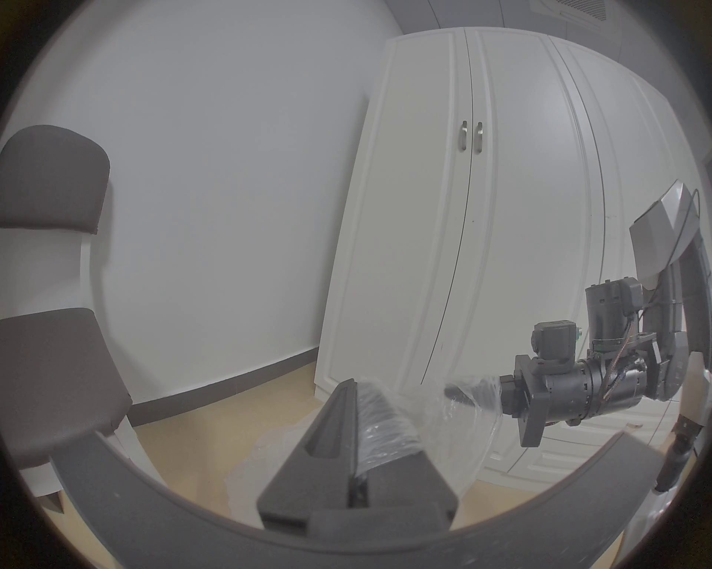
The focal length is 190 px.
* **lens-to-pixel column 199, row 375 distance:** 50.9 centimetres
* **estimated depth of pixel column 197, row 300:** 47.9 centimetres
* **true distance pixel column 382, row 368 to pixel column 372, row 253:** 37.0 centimetres
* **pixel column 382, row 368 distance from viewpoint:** 58.2 centimetres
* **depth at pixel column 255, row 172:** 53.2 centimetres
